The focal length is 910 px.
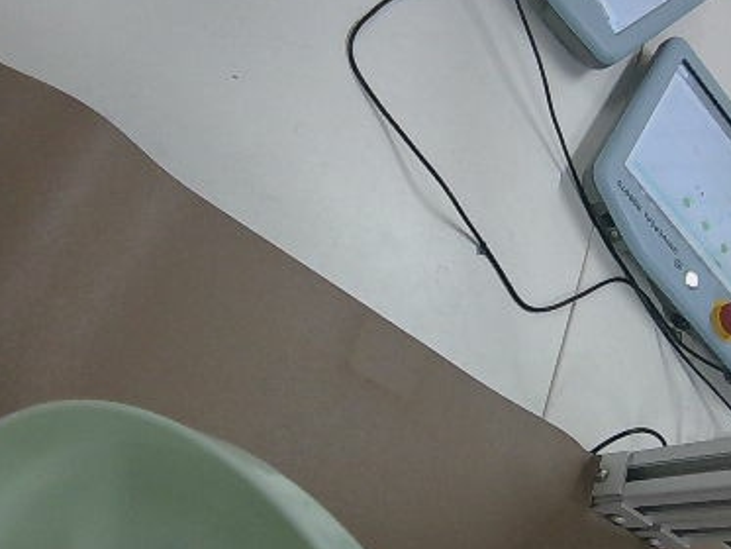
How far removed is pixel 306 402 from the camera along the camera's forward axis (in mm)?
419

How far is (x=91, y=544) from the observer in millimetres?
217

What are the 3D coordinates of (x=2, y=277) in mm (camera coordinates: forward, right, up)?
(364, -138, -2)

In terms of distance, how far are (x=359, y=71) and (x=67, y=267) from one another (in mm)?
302

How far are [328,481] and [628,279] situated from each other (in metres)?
0.393

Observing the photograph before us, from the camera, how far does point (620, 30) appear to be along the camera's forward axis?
2.477ft

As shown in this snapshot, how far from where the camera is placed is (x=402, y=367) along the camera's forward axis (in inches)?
17.82

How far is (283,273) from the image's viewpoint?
0.431 m

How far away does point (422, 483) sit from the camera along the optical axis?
44.0 centimetres

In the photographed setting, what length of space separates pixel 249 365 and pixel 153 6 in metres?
0.249

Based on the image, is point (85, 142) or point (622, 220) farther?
point (622, 220)

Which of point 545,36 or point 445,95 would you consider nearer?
point 445,95

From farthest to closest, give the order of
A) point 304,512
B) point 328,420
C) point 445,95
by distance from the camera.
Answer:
point 445,95 → point 328,420 → point 304,512

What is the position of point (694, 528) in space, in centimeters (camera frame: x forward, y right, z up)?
(47.2, 17.7, -13.7)

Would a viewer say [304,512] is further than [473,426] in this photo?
No

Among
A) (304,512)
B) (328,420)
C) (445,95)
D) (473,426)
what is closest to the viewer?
(304,512)

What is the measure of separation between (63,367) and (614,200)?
45.7cm

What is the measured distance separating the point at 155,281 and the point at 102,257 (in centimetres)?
2.3

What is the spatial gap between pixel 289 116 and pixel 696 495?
330 millimetres

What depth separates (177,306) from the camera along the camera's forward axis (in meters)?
0.399

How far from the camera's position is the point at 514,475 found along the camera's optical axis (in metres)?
0.471

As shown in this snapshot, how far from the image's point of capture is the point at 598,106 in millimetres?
761

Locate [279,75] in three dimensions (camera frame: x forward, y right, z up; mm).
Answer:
(586, -53, 124)
